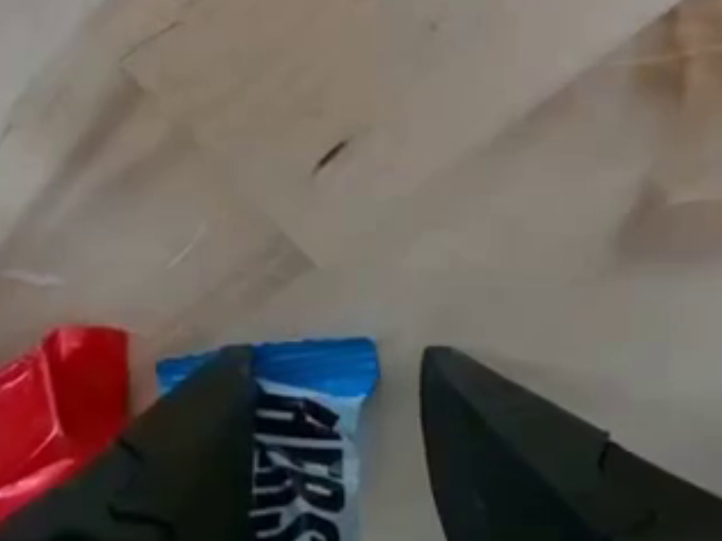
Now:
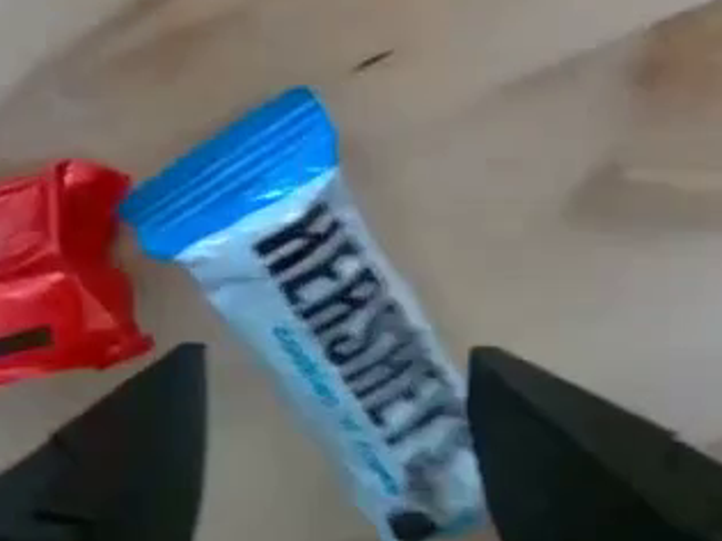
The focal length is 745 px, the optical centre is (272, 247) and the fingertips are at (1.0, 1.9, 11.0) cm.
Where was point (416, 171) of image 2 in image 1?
[423, 251]
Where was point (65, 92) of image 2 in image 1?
[35, 259]
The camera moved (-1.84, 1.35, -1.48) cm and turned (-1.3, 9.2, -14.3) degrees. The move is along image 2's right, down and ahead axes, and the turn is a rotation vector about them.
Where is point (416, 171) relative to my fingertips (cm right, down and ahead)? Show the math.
Same point in image 1: (423, 251)
Lens distortion: small
Corrected for the turn = (423, 251) rotated by (1.3, -9.2, 14.3) degrees = (299, 256)
Parallax in x = 299 − 416 = -117 px
Pixels from centre = 299 − 272 = 27 px
Depth = (focal length × move right − pixels from centre × move ahead) / parallax = (745 × (-1.84) − 27 × (-1.48)) / (-117) = (-1370.8 − (-39.96)) / (-117) = -1330.84 / (-117) = 11.4 cm
Right of the camera = (x − centre x) × depth / focal length = (416 − 272) × 11.4 / 745 = 2.2 cm
Down from the camera = (y − centre y) × depth / focal length = (171 − 247) × 11.4 / 745 = -1.2 cm
Offset = (right, down, depth) − fingertips = (2.2, -1.2, 11.4) − (1.0, 1.9, 11.0) = (1.2, -3.1, 0.4) cm
Between the fingers? no
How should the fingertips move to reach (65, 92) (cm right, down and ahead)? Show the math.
Same point in image 1: (35, 259)
Lens distortion: small
Corrected for the turn = (35, 259) rotated by (1.3, -9.2, 14.3) degrees = (-97, 164)
Parallax in x = -97 − 65 = -162 px
Pixels from centre = -97 − 272 = -369 px
Depth = (focal length × move right − pixels from centre × move ahead) / parallax = (745 × (-1.84) − (-369) × (-1.48)) / (-162) = (-1370.8 − 546.12) / (-162) = -1916.92 / (-162) = 11.8 cm
Right of the camera = (x − centre x) × depth / focal length = (65 − 272) × 11.8 / 745 = -3.3 cm
Down from the camera = (y − centre y) × depth / focal length = (92 − 247) × 11.8 / 745 = -2.5 cm
Offset = (right, down, depth) − fingertips = (-3.3, -2.5, 11.8) − (1.0, 1.9, 11.0) = (-4.3, -4.4, 0.8) cm
Between the fingers? no
